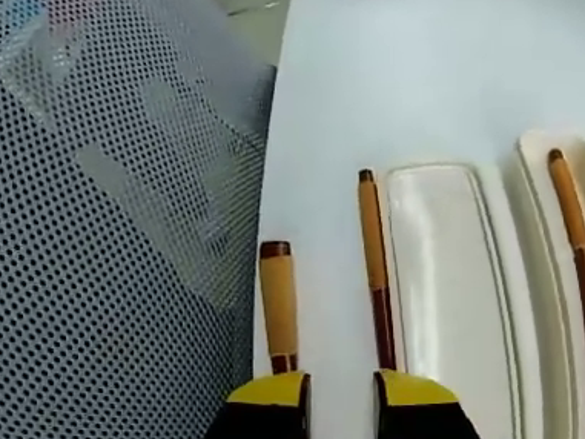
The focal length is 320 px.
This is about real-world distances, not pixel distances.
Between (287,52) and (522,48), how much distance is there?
0.202 meters

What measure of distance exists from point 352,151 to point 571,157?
13.3cm

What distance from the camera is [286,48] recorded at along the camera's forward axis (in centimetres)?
25.0

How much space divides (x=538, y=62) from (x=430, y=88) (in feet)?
0.368

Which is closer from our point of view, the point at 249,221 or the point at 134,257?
the point at 134,257

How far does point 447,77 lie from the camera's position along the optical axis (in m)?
0.194

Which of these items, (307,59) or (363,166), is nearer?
(363,166)

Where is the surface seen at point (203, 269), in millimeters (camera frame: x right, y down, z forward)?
(-46, 25, 162)

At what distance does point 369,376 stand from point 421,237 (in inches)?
2.76

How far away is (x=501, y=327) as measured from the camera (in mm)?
118

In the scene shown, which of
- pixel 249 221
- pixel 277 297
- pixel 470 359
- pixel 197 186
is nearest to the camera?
pixel 470 359

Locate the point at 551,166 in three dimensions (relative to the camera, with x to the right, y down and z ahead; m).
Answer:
(0.143, -0.032, 0.138)

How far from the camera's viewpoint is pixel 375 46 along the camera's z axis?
0.740 feet

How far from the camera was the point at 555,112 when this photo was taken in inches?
6.32

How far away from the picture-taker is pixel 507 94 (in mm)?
176

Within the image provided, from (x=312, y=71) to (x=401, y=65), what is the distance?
66mm

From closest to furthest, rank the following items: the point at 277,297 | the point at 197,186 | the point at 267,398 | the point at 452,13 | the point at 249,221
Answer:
the point at 267,398, the point at 277,297, the point at 197,186, the point at 249,221, the point at 452,13

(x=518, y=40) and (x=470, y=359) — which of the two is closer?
(x=470, y=359)

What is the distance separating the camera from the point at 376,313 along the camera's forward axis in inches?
5.36

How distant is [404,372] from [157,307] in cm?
11.3

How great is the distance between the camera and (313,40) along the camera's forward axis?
24.7 cm

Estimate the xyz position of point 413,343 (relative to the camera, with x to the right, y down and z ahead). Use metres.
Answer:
(0.052, 0.054, 0.126)

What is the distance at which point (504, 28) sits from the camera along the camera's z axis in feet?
0.695
